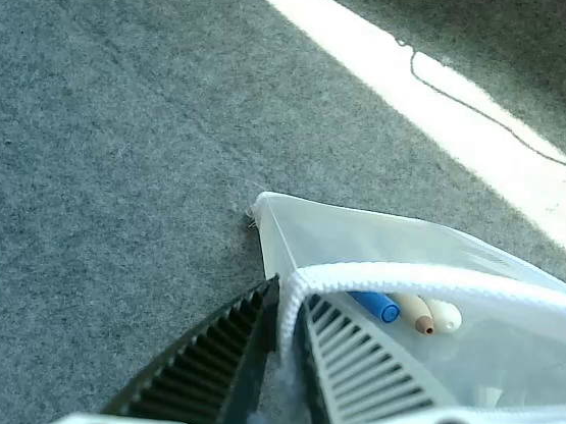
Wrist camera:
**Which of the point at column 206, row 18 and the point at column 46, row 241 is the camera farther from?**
the point at column 206, row 18

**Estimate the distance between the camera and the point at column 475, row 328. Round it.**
28 centimeters

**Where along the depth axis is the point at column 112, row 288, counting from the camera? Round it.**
29 centimeters

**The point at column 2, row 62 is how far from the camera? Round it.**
34 centimeters

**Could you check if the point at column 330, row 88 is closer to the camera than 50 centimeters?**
yes

